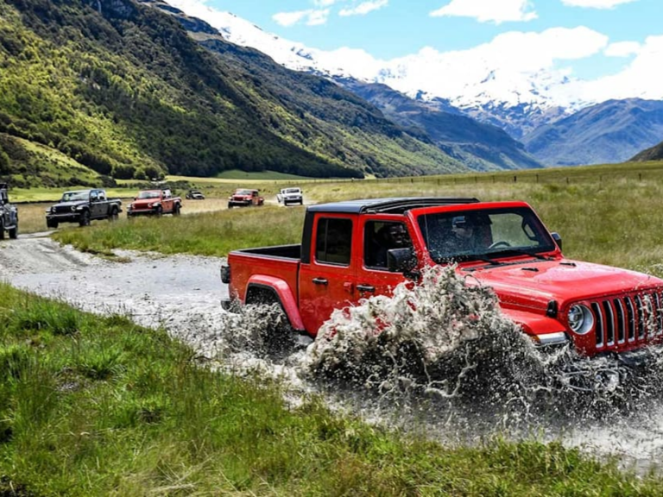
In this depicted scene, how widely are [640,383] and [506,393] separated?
3.95 feet

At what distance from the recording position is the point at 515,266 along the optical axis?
275 inches

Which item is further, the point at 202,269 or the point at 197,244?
the point at 197,244

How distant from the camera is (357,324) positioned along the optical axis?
22.7ft

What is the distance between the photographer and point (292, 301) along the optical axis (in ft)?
27.7

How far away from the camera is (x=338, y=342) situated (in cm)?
715

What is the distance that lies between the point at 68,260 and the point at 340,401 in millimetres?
17764

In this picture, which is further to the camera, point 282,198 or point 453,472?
point 282,198

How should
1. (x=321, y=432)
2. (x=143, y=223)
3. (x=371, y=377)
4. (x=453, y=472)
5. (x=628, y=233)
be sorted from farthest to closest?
(x=143, y=223), (x=628, y=233), (x=371, y=377), (x=321, y=432), (x=453, y=472)

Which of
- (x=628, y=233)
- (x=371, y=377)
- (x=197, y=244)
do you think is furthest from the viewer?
(x=197, y=244)

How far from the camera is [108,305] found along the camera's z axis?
1232cm

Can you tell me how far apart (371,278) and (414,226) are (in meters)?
0.74

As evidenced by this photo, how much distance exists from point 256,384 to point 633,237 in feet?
40.4

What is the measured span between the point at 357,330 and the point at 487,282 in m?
1.40

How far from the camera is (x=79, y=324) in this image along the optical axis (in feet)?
30.2

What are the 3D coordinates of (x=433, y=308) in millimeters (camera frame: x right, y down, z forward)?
(938, 550, 6226)

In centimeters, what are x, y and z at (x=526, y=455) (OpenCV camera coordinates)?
(136, 145, 474)

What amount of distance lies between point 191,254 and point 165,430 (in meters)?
17.0

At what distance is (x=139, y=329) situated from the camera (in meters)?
9.32

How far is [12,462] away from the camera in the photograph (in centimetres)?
500

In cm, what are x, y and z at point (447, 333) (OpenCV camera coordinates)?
(105, 77, 614)

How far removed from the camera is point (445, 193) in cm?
3976

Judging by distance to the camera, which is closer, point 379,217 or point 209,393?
point 209,393
